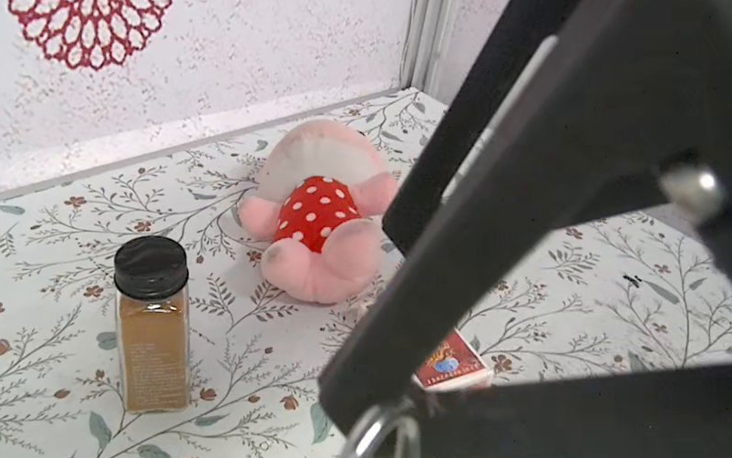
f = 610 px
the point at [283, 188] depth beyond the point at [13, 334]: 119 millimetres.
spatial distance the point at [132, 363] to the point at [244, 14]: 454 millimetres.
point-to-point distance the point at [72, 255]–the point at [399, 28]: 558 millimetres.
